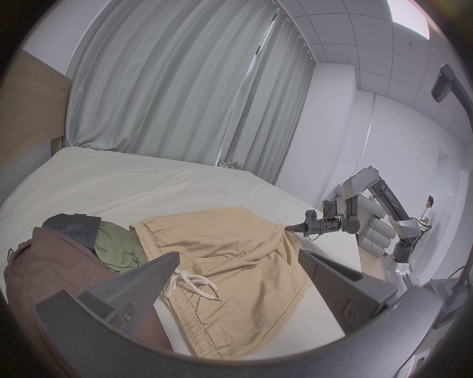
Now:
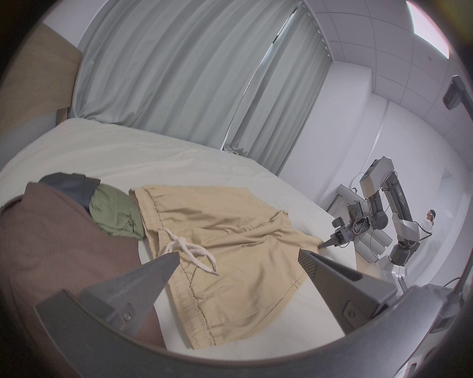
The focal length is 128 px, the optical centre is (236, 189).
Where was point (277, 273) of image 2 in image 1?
[277, 291]
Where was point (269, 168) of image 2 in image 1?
[266, 178]
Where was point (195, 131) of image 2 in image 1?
[189, 149]
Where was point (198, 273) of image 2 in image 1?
[202, 301]
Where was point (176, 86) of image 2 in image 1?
[165, 108]
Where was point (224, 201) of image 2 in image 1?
[222, 224]
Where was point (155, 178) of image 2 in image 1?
[153, 208]
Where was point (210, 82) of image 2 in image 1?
[198, 101]
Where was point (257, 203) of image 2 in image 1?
[254, 220]
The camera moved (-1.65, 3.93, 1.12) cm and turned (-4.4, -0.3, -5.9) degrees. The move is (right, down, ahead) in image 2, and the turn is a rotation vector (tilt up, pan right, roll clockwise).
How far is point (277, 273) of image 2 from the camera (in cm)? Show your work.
In image 1: (277, 291)
Lens distortion: too large to triangulate
Depth by eye ≈ 23.5 cm
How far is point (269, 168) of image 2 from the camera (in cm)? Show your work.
In image 1: (266, 178)
Lens distortion: small
Corrected for the turn = (266, 178) rotated by (4.4, 0.3, 5.9) degrees = (268, 171)
Parallax in y = 171 - 168 = 3 px, too small to triangulate
Depth by eye ≈ 207.6 cm
